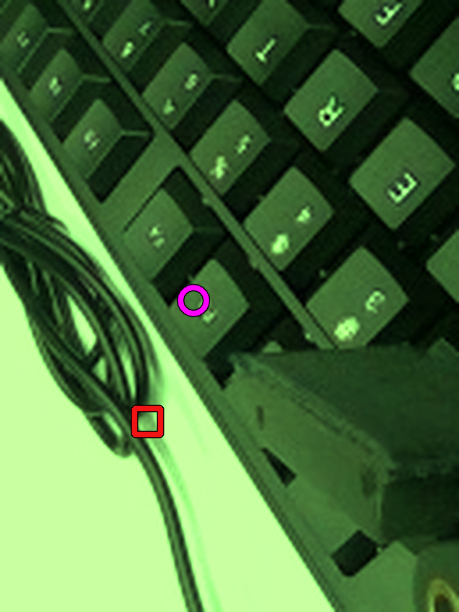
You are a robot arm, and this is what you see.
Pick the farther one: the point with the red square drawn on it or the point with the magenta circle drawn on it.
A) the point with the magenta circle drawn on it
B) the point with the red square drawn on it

B

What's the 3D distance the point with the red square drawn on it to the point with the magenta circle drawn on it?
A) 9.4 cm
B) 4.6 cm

B

